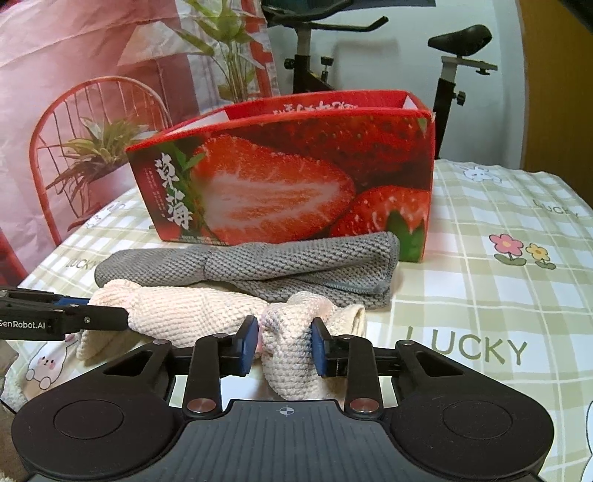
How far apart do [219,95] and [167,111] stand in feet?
0.673

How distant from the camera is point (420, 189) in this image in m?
0.184

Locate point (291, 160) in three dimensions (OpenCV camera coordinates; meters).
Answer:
(0.006, -0.077, 0.208)

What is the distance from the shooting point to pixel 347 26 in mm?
889

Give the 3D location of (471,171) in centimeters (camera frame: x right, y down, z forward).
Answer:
(31.9, -14.9, 37.4)

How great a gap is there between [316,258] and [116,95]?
2.250 feet

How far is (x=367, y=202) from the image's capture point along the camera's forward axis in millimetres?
208

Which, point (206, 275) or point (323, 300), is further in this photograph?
point (206, 275)

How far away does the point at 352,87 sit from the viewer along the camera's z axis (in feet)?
3.729

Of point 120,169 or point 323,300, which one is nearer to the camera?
point 323,300

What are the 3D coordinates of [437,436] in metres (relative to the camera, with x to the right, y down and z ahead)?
(0.031, 0.036, 0.041)

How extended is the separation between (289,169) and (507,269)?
0.216 meters

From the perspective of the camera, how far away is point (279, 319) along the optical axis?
13.8 centimetres

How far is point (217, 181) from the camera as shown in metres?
0.246

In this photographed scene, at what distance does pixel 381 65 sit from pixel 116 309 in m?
1.365

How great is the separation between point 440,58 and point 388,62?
24.7 centimetres

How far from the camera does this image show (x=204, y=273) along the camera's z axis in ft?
0.753

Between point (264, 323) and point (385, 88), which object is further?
point (385, 88)

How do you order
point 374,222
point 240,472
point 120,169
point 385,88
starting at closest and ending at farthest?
point 240,472
point 374,222
point 120,169
point 385,88

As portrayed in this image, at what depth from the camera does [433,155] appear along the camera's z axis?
0.548 ft

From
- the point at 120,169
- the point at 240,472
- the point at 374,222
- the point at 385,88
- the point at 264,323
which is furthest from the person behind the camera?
the point at 385,88

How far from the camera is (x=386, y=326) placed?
0.585ft

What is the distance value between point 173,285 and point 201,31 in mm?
853
